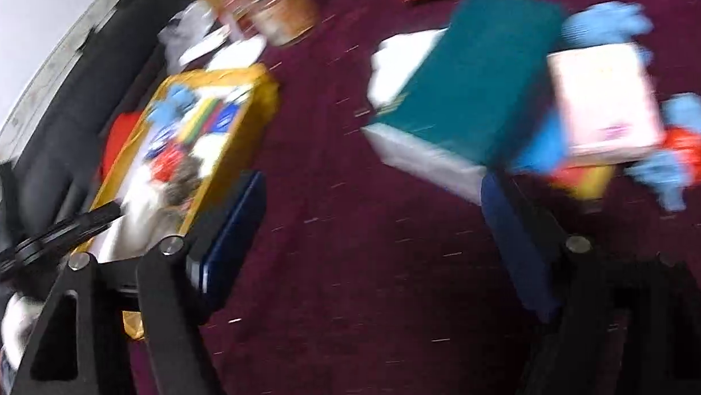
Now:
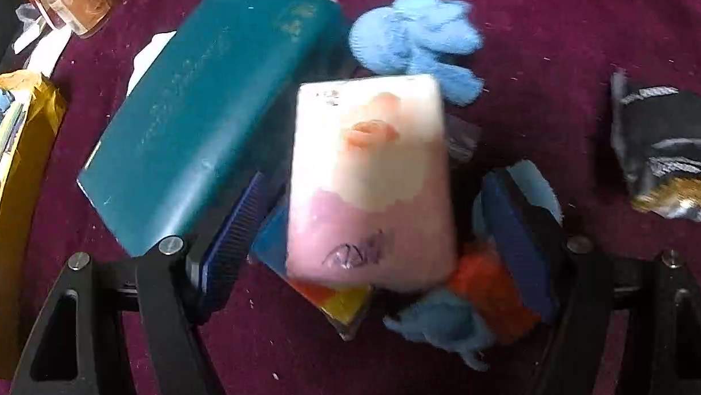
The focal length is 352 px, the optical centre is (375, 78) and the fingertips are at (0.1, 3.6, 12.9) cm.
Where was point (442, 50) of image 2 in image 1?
[628, 32]
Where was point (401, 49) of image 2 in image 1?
[602, 32]
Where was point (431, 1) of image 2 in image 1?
[615, 5]
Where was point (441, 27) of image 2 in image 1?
[625, 19]
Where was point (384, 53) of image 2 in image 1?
[592, 35]
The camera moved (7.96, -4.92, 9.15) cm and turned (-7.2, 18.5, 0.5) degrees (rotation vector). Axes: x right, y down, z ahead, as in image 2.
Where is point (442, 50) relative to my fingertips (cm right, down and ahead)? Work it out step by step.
In image 1: (628, 32)
Lens distortion: too large to triangulate
Estimated depth ~ 14.6 cm
Right of the camera = (x - centre x) * depth / focal length = (442 - 375) * 14.6 / 352 = 2.8 cm
Down from the camera = (y - centre y) * depth / focal length = (50 - 78) * 14.6 / 352 = -1.2 cm
Offset = (right, down, depth) - fingertips = (2.8, -1.2, 14.6) - (0.1, 3.6, 12.9) = (2.7, -4.8, 1.7) cm
If I closed now, would that point be between the fingertips? no
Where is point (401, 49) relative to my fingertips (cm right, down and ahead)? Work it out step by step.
In image 1: (602, 32)
Lens distortion: too large to triangulate
Estimated depth ~ 14.6 cm
Right of the camera = (x - centre x) * depth / focal length = (401 - 375) * 14.6 / 352 = 1.1 cm
Down from the camera = (y - centre y) * depth / focal length = (49 - 78) * 14.6 / 352 = -1.2 cm
Offset = (right, down, depth) - fingertips = (1.1, -1.2, 14.6) - (0.1, 3.6, 12.9) = (1.0, -4.8, 1.7) cm
If I closed now, would that point be between the fingertips? no
